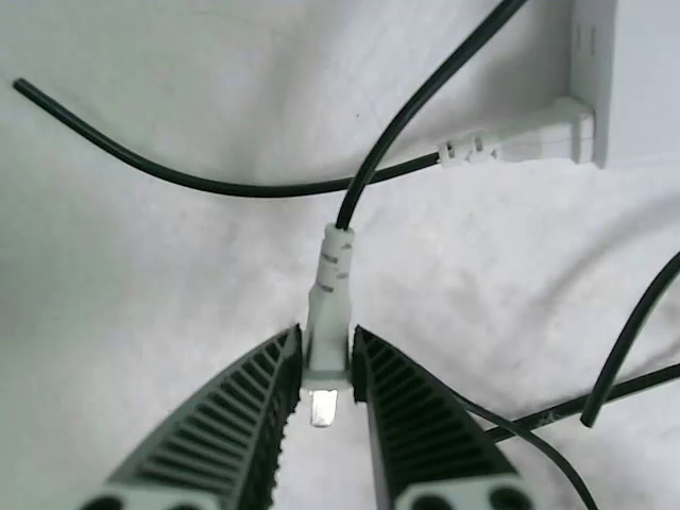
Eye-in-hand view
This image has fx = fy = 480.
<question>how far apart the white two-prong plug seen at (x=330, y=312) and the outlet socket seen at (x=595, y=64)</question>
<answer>8.1 cm</answer>
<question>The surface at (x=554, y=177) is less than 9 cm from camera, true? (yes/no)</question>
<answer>No</answer>
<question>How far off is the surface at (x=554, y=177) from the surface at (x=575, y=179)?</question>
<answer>0.6 cm</answer>
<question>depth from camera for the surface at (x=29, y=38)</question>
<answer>11.7 cm</answer>
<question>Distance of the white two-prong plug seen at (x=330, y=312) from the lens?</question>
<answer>11.6 cm</answer>
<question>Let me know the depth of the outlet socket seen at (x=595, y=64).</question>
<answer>10.5 cm</answer>
